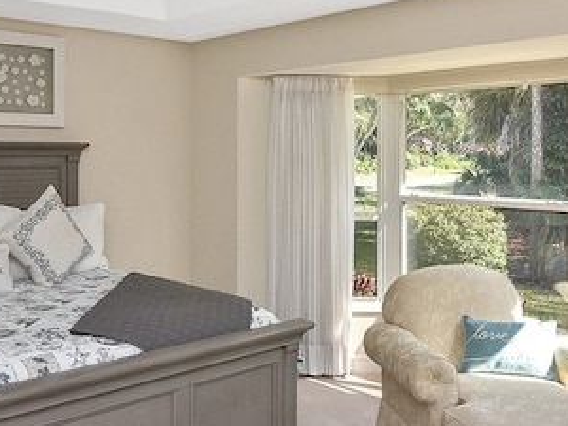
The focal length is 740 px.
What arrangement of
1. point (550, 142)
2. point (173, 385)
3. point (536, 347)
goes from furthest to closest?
point (550, 142) → point (536, 347) → point (173, 385)

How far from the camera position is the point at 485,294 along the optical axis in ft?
12.3

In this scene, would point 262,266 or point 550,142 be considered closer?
point 550,142

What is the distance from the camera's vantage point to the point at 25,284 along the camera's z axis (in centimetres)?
368

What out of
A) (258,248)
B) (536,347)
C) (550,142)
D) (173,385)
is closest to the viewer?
(173,385)

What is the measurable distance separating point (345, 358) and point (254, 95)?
6.09ft

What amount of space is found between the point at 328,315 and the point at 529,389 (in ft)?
6.19

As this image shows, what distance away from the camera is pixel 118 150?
483cm

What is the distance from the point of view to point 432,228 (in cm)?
489

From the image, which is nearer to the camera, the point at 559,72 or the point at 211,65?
the point at 559,72

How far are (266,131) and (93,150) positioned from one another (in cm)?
114

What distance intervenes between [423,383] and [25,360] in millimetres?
1559

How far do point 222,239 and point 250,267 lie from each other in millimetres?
274

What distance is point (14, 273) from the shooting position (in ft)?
12.3

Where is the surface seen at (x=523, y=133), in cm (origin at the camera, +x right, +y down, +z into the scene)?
(141, -47, 436)

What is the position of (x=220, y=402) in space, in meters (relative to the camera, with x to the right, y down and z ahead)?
(-0.25, 0.74, 2.90)

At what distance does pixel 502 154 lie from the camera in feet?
14.7

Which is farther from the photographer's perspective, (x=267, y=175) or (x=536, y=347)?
(x=267, y=175)

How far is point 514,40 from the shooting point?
3262 mm

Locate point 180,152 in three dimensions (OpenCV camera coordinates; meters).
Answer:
(-0.73, -0.43, 5.19)

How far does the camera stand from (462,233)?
472 centimetres

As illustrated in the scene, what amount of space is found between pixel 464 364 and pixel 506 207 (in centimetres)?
129

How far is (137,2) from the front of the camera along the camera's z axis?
4.22 m
